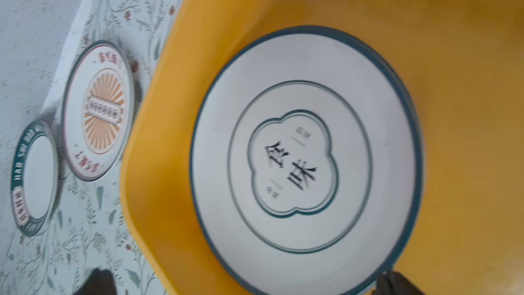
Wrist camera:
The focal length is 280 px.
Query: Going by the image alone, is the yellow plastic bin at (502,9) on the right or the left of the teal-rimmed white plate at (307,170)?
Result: right
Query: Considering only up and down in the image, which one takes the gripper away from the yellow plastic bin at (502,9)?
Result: down
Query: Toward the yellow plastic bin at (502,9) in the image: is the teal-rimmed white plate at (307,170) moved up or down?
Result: up
